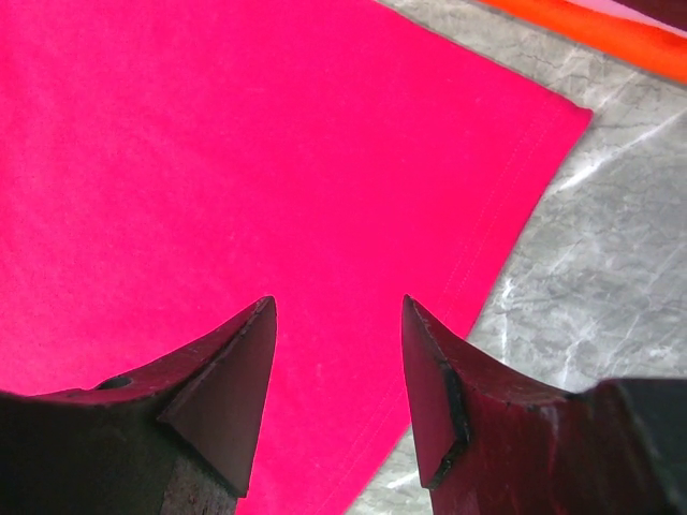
The horizontal offset in the image from the tool tip to the red cloth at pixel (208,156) is 3.1 inches left.
For the fingertips to be even with the red cloth, the arm must advance 4.8 inches.
